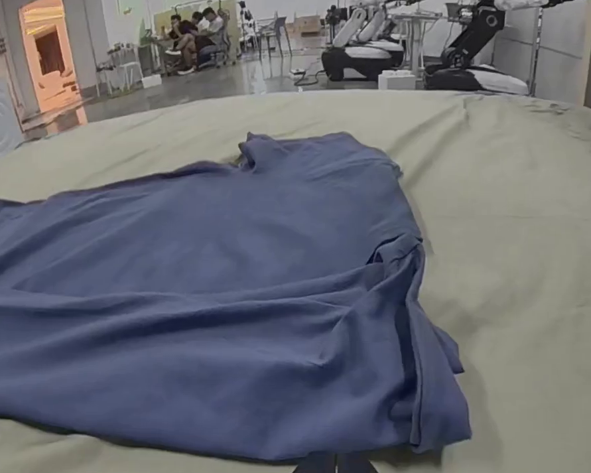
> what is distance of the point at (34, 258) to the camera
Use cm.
37.1 centimetres.
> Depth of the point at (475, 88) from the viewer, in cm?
216.9 centimetres.
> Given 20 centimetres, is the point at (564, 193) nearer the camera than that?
Nope.
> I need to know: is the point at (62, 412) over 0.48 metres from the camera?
Nope.
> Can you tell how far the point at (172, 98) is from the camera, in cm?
436.2 centimetres.
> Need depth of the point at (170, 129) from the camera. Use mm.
788 millimetres.
